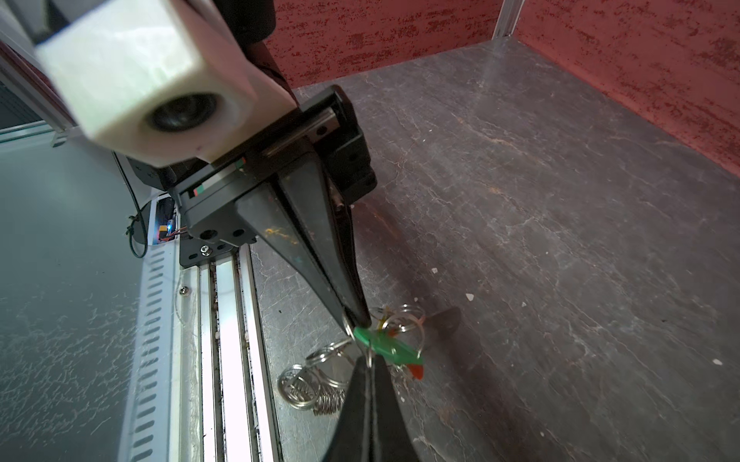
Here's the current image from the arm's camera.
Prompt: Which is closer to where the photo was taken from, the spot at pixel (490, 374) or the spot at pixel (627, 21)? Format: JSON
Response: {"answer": "spot at pixel (490, 374)"}

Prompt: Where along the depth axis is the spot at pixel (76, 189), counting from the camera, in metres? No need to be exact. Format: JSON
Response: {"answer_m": 0.42}

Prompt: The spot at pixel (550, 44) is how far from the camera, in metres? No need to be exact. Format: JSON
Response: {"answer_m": 0.62}

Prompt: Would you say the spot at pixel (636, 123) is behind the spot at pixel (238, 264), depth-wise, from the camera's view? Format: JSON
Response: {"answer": true}

